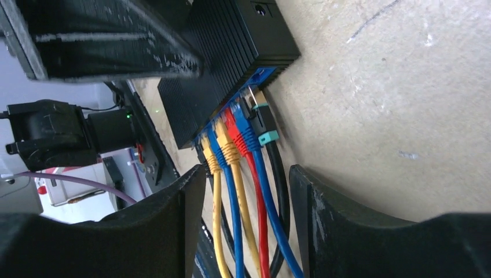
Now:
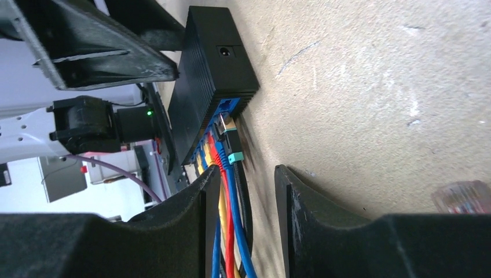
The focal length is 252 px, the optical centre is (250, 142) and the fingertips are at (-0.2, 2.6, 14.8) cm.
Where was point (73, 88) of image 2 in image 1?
[57, 79]
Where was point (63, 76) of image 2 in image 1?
[43, 61]
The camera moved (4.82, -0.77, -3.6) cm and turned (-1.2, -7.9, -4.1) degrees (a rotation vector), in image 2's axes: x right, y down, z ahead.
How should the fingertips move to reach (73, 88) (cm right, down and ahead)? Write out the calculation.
Match in image 1: (57, 79)
Lens distortion: small
With the camera's turn undone = (57, 79) rotated by (1.2, 7.9, 4.1) degrees = (111, 68)
Disparity in x = 111 - 73 = 38 px
Pixels from centre = 111 - 250 = -139 px
Depth = (focal length * move right - pixels from centre * move ahead) / disparity = (252 * 4.82 - (-139) * (-3.6)) / 38 = (1214.64 - 500.4) / 38 = 714.24 / 38 = 18.8 cm
Right of the camera: about -13.4 cm
Down from the camera: about -4.0 cm
Offset = (right, down, depth) - fingertips = (-13.4, -4.0, 18.8) - (-0.2, 2.6, 14.8) = (-13.2, -6.6, 4.0) cm
Between the fingers? no
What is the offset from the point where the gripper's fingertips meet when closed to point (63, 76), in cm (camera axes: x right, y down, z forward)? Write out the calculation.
Match in image 1: (43, 61)
Lens distortion: small
With the camera's turn undone = (43, 61) rotated by (1.2, 7.9, 4.1) degrees = (100, 51)
Disparity in x = 100 - 63 = 37 px
Pixels from centre = 100 - 250 = -150 px
Depth = (focal length * move right - pixels from centre * move ahead) / disparity = (252 * 4.82 - (-150) * (-3.6)) / 37 = (1214.64 - 540) / 37 = 674.64 / 37 = 18.2 cm
Right of the camera: about -13.7 cm
Down from the camera: about -4.8 cm
Offset = (right, down, depth) - fingertips = (-13.7, -4.8, 18.2) - (-0.2, 2.6, 14.8) = (-13.5, -7.4, 3.4) cm
Between the fingers? no
